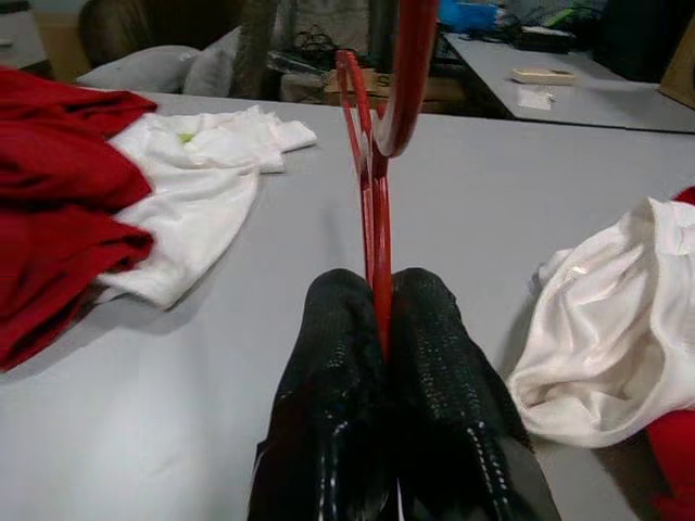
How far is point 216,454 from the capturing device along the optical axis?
21.2 cm

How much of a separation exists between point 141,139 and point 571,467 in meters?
0.429

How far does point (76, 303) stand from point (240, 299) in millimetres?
98

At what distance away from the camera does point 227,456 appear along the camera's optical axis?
0.212 metres

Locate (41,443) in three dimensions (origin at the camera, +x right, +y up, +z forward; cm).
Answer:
(-14.4, -8.9, 21.2)

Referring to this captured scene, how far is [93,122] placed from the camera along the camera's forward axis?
1.369ft

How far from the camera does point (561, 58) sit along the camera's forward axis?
1040mm

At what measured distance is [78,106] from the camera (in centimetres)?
42.9

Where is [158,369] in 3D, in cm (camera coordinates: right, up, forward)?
(-10.6, -6.3, 25.1)

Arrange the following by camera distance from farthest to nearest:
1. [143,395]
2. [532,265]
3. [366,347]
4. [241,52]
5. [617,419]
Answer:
[241,52] → [532,265] → [143,395] → [617,419] → [366,347]

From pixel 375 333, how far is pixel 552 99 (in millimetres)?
813

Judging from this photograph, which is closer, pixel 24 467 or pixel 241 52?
pixel 24 467

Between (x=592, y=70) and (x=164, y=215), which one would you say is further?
(x=592, y=70)

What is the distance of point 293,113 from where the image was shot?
626 millimetres

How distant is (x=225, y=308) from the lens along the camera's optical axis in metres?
0.295

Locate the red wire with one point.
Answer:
[374,183]

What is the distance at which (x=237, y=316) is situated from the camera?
29.0 cm

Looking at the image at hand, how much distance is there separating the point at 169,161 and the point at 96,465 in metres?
0.289
